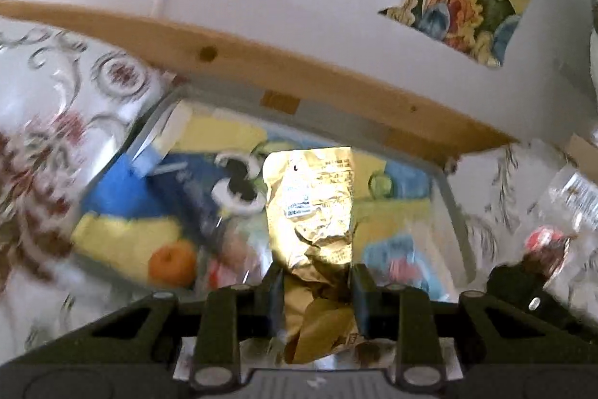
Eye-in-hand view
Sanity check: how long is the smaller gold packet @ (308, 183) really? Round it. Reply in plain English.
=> I make the smaller gold packet @ (308, 183) about 2 inches.
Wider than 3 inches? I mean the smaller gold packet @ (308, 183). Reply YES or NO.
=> NO
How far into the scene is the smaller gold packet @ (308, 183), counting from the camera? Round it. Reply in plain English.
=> About 6 inches.
